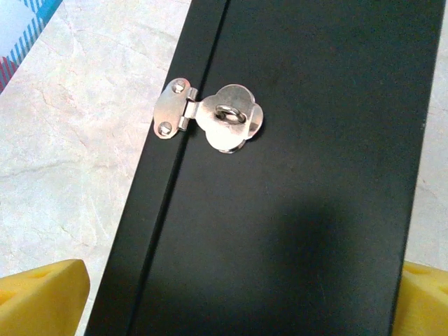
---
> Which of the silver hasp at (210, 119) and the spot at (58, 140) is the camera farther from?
The spot at (58, 140).
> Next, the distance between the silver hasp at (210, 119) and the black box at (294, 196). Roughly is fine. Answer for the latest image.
About 4 cm.
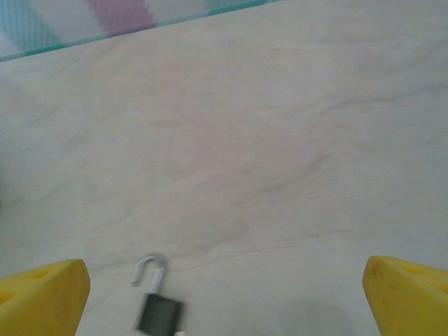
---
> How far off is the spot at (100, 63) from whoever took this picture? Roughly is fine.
About 40 cm.
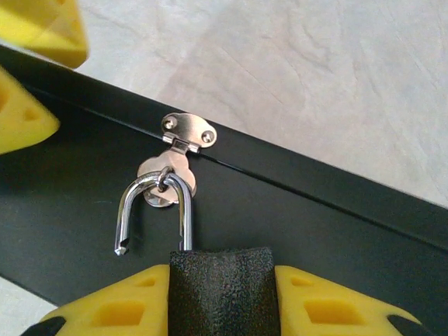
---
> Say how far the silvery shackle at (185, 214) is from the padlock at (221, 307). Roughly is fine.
About 4 cm.
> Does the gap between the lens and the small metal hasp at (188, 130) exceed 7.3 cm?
Yes.
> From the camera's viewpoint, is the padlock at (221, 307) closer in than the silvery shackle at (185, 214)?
Yes.
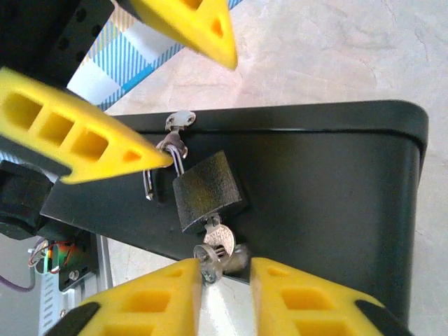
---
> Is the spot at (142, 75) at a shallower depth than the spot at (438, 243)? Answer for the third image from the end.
No.
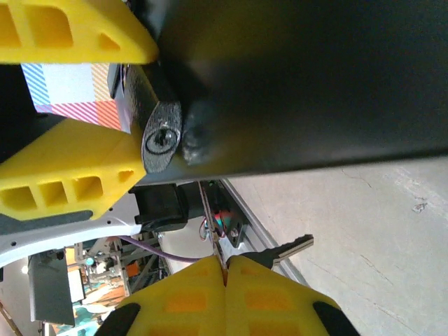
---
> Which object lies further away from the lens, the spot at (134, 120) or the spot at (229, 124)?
The spot at (134, 120).
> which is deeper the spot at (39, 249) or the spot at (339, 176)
The spot at (39, 249).
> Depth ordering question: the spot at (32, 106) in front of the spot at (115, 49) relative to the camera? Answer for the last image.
No.
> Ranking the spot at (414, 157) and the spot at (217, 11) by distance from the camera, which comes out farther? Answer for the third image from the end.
The spot at (217, 11).
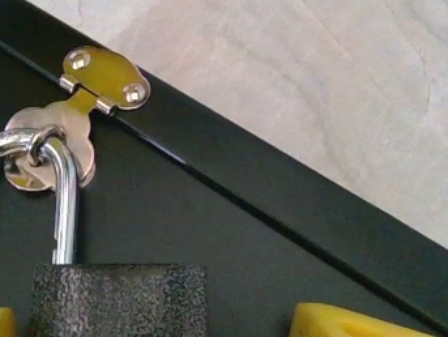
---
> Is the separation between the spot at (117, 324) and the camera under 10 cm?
Yes.
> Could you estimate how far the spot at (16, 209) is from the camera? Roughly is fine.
About 10 cm.
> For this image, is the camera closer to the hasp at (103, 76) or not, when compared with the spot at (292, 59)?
Yes.
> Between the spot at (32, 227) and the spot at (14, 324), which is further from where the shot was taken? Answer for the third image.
The spot at (14, 324).
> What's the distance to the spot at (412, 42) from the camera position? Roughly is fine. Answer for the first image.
About 8 cm.
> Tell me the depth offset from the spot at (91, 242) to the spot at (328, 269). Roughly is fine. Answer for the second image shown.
About -6 cm.
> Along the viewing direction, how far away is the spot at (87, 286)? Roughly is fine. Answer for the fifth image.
About 317 cm.
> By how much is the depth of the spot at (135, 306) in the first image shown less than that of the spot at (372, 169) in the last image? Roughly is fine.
23 cm.
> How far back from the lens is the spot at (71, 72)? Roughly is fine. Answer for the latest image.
About 11 cm.
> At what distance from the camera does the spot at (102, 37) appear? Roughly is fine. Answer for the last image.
About 34 cm.
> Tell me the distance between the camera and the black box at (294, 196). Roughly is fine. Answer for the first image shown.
About 8 cm.
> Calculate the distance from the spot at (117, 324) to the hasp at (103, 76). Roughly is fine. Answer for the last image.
About 6 cm.
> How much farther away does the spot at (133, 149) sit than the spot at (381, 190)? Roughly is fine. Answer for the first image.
About 24 cm.
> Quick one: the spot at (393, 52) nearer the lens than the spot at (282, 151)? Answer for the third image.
No.
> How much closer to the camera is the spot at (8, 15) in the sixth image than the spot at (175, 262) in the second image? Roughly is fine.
12 cm.
